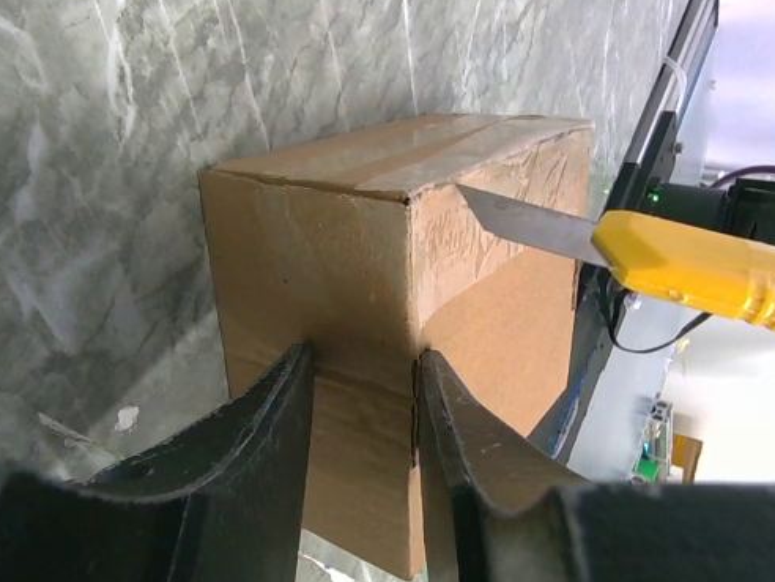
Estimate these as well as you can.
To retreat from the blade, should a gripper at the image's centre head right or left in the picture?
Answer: Left
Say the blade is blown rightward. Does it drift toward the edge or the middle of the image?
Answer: The edge
